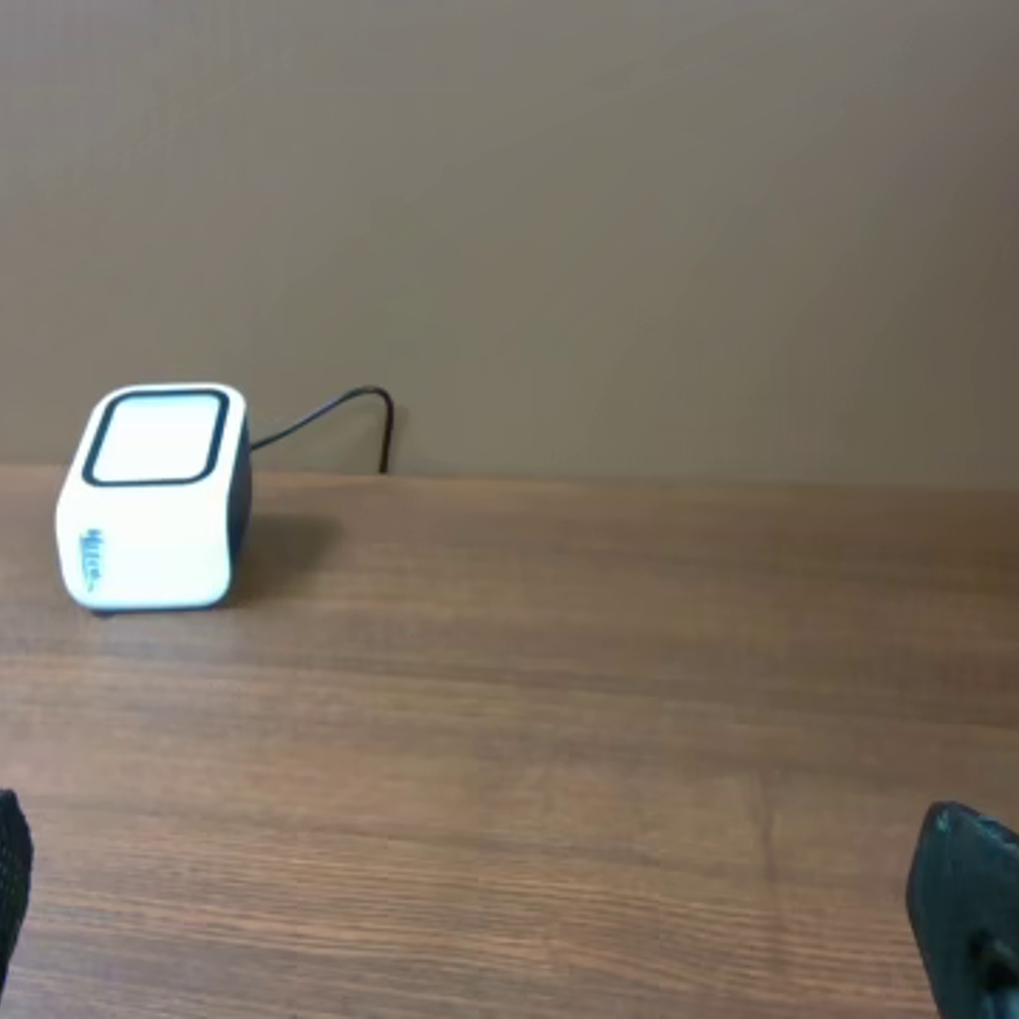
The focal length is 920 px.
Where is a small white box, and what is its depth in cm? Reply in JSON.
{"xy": [154, 505], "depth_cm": 47.1}
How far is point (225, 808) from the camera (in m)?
0.36
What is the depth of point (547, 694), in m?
0.42
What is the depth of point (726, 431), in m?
0.61
